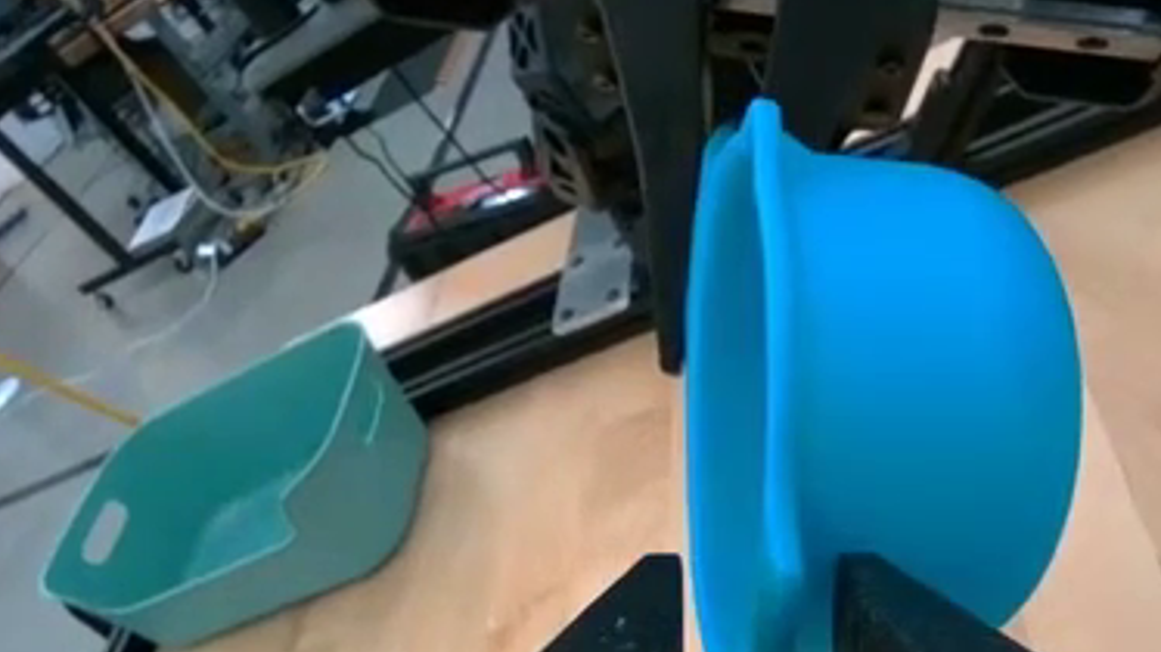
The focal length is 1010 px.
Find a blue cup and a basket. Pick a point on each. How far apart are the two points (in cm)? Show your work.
Blue cup: at (886, 374), depth ≈ 10.8 cm
Basket: at (246, 510), depth ≈ 64.4 cm
Offset in the image plane ≈ 30.9 cm
Depth offset = 64.4 − 10.8 = 53.6 cm
Distance = √(offset in the image plane² + depth offset²) = √(30.9² + 53.6²) = 61.9 cm
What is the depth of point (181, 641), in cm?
56.8
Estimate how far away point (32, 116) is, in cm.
373.2
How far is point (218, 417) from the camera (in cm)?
62.5
